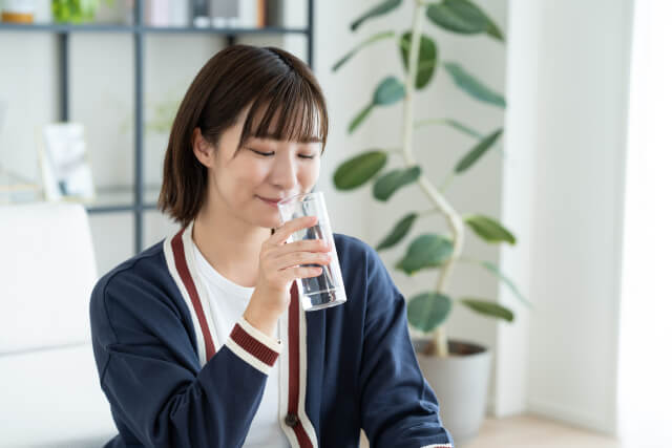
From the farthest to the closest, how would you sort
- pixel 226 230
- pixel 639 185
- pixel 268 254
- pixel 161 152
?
pixel 161 152, pixel 639 185, pixel 226 230, pixel 268 254

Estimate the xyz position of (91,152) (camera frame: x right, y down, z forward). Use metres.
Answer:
(-0.91, -0.27, 3.36)

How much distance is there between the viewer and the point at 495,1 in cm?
312

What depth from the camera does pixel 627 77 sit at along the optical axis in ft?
9.29

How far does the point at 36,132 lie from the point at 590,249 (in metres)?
1.91

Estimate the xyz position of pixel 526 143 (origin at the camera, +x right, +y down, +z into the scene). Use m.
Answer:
(0.67, -0.28, 3.17)

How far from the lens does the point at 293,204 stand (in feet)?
3.78

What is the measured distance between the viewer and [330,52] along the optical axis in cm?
363

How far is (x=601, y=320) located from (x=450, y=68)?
99 cm

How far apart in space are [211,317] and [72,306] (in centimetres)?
71

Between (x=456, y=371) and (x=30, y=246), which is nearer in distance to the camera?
(x=30, y=246)

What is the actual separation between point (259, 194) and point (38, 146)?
185 centimetres

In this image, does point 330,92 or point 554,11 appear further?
point 330,92

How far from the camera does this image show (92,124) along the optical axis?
11.0 ft

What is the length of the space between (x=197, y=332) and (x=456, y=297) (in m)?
2.22

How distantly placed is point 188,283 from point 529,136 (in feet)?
6.83

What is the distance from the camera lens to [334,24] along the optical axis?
3.63m

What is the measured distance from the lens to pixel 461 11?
2824mm

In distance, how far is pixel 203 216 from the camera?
4.68 feet

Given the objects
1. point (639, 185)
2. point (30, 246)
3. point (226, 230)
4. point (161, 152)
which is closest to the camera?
point (226, 230)

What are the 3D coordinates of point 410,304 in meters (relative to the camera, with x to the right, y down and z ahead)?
(0.23, 0.25, 2.82)

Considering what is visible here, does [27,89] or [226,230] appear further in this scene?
[27,89]

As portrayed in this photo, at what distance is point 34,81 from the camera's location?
317 centimetres
